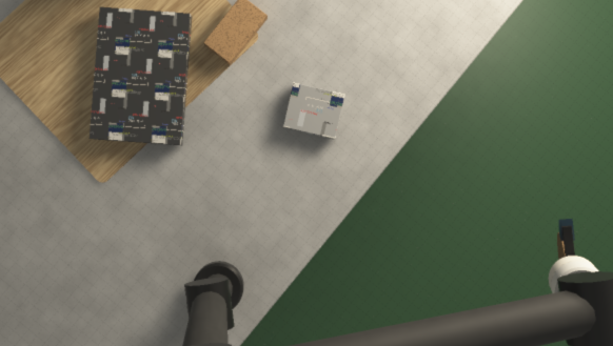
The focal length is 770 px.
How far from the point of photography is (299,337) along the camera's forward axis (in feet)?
6.957

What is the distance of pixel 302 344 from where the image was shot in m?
0.686

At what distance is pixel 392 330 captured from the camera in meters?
0.713

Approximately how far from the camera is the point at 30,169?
4.158 feet

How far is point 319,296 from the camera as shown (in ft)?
6.963

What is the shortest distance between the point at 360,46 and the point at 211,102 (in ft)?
0.881

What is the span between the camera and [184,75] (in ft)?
4.087

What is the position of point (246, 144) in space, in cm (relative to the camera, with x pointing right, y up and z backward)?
(-10.0, 4.8, -128.1)

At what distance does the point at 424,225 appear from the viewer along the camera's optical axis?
213.3 cm

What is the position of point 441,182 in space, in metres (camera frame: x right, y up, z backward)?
(0.374, -0.026, -2.135)

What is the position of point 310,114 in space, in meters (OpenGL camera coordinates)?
(0.006, 0.097, -1.258)

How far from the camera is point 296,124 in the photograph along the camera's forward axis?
1.257 metres

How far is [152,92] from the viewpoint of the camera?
4.081 ft

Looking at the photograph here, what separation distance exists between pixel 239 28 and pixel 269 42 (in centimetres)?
6.1
